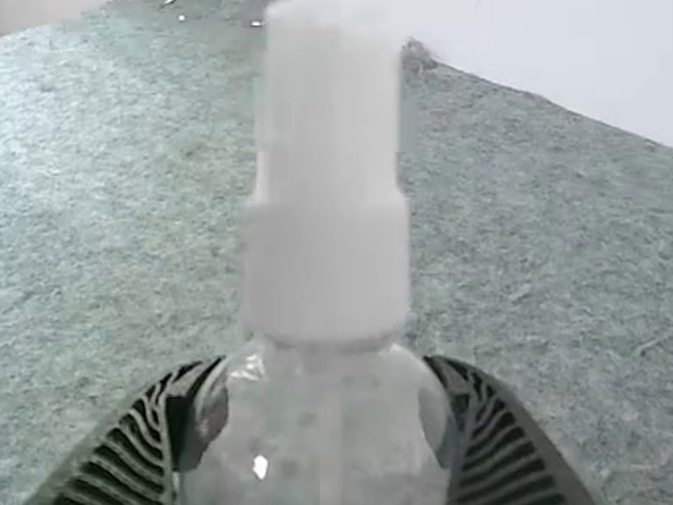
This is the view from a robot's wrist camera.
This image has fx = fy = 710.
Which has the larger distance to the camera, the spot at column 597, row 358 or the spot at column 395, row 447?
the spot at column 597, row 358
Depth estimate for the bottle at column 306, row 475, please. In mm, please.
around 99 millimeters
Q: distance between the bottle at column 306, row 475 and the spot at column 450, row 288? In mm, please.
around 239 millimeters
Could you estimate how far the spot at column 258, row 474 is from the camera? In mm, please.
around 100 millimeters
Which one's further back, the spot at column 450, row 288 or the spot at column 208, row 374?
the spot at column 450, row 288
Is the spot at column 480, row 467 or is the spot at column 436, row 86 the farther one from the camera?
the spot at column 436, row 86
